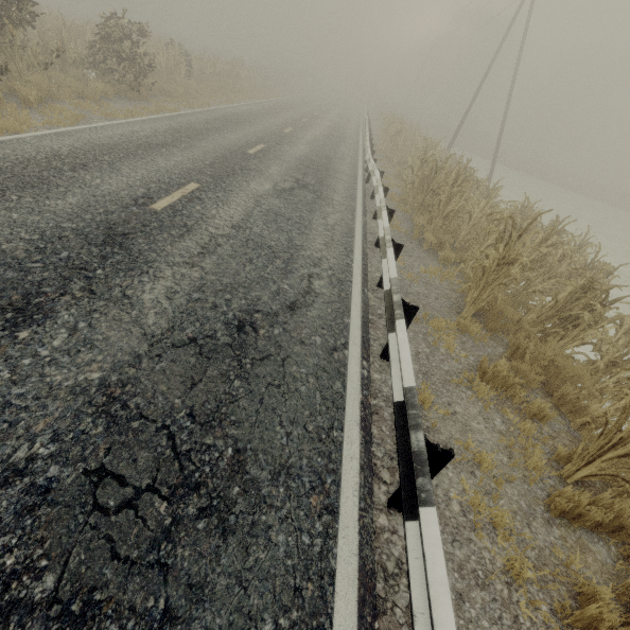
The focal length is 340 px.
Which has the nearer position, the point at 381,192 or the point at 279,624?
the point at 279,624

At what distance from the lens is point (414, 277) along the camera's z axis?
23.7 ft

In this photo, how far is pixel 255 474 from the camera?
2651 mm

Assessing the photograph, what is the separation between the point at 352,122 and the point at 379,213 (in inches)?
1024

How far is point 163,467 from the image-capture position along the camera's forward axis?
2465 mm

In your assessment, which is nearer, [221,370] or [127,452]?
[127,452]

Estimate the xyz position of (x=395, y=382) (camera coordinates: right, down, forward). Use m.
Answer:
(0.74, 0.63, 3.15)

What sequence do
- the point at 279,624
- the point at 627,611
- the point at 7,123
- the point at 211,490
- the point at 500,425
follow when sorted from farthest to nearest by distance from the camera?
the point at 7,123, the point at 500,425, the point at 627,611, the point at 211,490, the point at 279,624

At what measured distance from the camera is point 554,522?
11.1 ft

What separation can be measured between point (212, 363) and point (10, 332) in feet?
5.77

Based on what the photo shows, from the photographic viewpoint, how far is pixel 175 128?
10536mm

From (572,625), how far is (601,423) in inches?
117

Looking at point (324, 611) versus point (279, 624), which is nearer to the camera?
point (279, 624)

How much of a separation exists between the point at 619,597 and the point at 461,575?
1.49 metres

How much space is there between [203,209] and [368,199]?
638cm

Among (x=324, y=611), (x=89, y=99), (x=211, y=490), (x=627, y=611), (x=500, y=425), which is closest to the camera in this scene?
(x=324, y=611)

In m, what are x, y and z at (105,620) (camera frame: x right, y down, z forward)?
(-1.12, 1.64, 1.76)

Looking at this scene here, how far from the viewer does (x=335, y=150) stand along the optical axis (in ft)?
51.5

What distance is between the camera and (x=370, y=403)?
12.6ft

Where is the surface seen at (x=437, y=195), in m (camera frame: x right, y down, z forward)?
(3.39, -3.30, 9.56)

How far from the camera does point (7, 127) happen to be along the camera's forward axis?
6940mm
